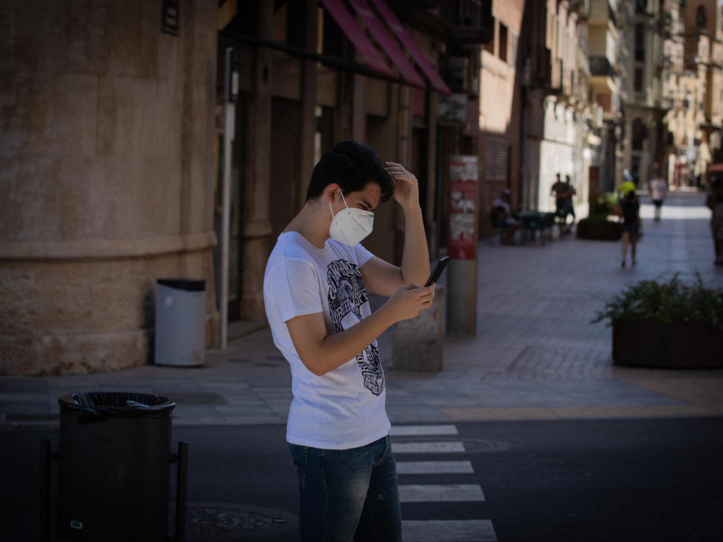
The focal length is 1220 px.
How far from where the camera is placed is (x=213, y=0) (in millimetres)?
13153

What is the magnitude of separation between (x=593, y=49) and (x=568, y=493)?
199 ft

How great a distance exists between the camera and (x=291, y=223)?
4087mm

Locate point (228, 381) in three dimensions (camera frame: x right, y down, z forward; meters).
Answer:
(-1.24, 1.03, 11.24)

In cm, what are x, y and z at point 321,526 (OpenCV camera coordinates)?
(-13, 83, 395)

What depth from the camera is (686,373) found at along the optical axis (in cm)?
1235

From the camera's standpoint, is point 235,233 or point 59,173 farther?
point 235,233

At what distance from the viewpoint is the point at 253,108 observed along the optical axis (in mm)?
15429

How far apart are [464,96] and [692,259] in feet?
21.0

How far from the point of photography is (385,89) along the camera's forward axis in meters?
23.0

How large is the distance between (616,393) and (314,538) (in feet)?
24.7

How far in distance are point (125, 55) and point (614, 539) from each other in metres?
7.21

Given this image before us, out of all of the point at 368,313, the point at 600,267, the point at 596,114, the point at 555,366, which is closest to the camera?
the point at 368,313

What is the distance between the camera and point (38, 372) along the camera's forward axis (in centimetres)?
1122

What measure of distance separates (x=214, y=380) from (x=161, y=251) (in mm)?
1678

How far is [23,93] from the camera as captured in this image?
11.2 meters

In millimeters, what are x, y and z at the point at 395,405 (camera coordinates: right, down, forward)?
(287, 1139, 10293)

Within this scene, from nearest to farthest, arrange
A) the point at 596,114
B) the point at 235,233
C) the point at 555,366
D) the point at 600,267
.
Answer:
the point at 555,366 < the point at 235,233 < the point at 600,267 < the point at 596,114

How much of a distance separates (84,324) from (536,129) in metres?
35.3

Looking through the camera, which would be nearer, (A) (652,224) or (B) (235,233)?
(B) (235,233)

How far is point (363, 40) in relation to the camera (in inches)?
626

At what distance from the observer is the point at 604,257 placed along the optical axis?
28.4 meters

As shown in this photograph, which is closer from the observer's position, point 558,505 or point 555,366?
point 558,505
